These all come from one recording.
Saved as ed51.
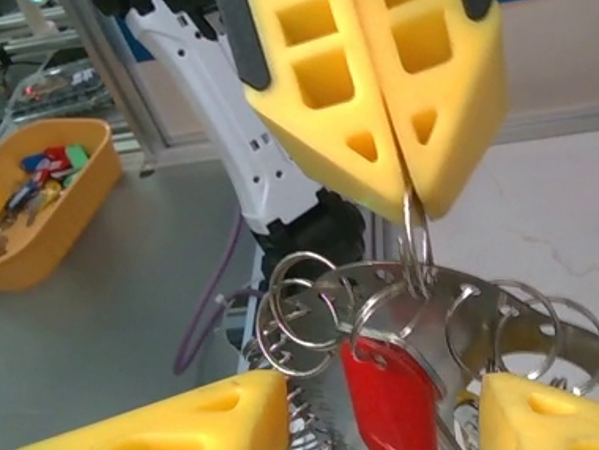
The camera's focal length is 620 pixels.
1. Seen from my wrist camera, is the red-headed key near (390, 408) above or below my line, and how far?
2.6 cm down
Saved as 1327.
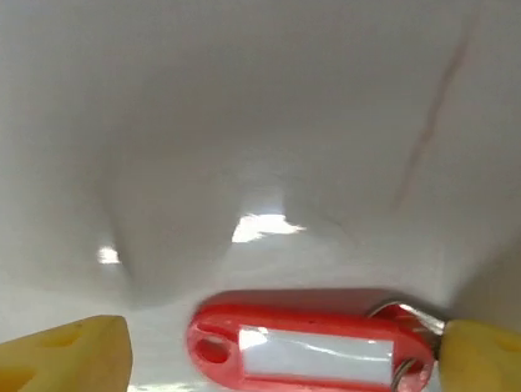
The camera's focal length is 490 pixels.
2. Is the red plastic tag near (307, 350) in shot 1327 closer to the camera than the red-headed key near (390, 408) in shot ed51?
yes
